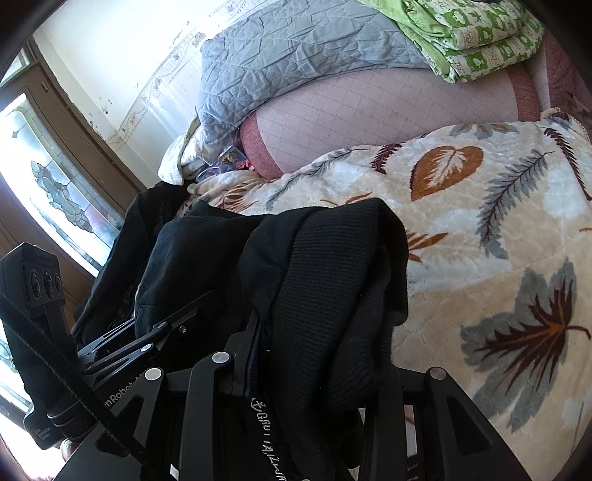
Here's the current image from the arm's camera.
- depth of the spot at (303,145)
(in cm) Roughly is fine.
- 49 cm, roughly.
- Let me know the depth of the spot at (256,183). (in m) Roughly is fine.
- About 0.58 m from the camera.
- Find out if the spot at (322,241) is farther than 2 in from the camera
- yes
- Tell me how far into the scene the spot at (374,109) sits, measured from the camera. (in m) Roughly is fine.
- Maybe 0.37 m.
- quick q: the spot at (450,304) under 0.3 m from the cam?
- yes
